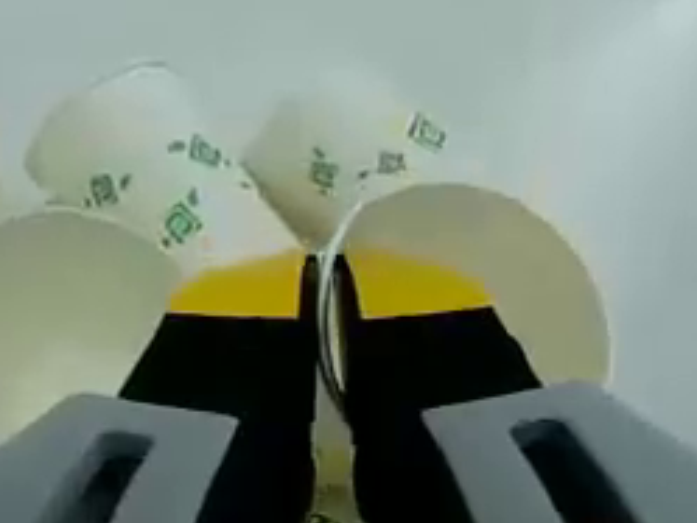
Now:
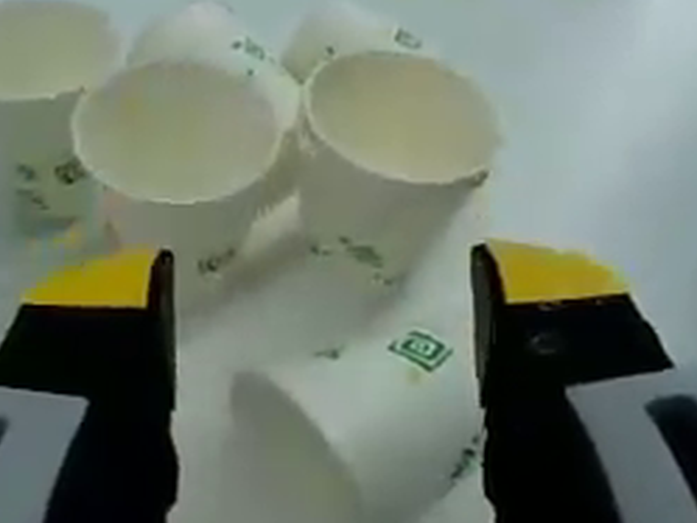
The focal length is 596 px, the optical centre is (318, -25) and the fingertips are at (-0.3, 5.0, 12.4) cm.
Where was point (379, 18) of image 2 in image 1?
[390, 92]
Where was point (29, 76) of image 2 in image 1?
out of view
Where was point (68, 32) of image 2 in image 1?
out of view
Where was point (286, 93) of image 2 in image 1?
[253, 225]
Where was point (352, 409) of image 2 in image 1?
out of view
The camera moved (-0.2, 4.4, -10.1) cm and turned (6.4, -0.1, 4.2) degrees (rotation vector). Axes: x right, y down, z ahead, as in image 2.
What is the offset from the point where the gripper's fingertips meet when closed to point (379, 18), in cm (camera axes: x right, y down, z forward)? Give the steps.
Same point in image 1: (390, 92)
Lens distortion: small
Corrected for the turn = (390, 92) rotated by (-6.4, 0.1, -4.2) degrees = (404, 157)
Parallax in y = 157 - 18 = 139 px
Pixels from centre = 157 - (-25) = 182 px
Depth = (focal length * move down - pixels from centre * move ahead) / parallax = (596 * 4.4 - 182 * (-10.1)) / 139 = (2622.4 - (-1838.2)) / 139 = 4460.6 / 139 = 32.1 cm
Right of the camera = (x - centre x) * depth / focal length = (379 - 318) * 32.1 / 596 = 3.3 cm
Down from the camera = (y - centre y) * depth / focal length = (18 - (-25)) * 32.1 / 596 = 2.3 cm
Offset = (right, down, depth) - fingertips = (3.3, 2.3, 32.1) - (-0.3, 5.0, 12.4) = (3.6, -2.7, 19.7) cm
Between the fingers? no
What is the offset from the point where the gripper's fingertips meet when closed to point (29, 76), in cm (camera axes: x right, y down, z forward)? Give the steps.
Same point in image 1: out of view, so can't triangulate
Estimated depth ≈ 21.6 cm
Right of the camera ≈ -11.6 cm
Down from the camera ≈ 4.1 cm
Offset = (right, down, depth) - fingertips = (-11.6, 4.1, 21.6) - (-0.3, 5.0, 12.4) = (-11.3, -0.9, 9.2) cm
Between the fingers? no
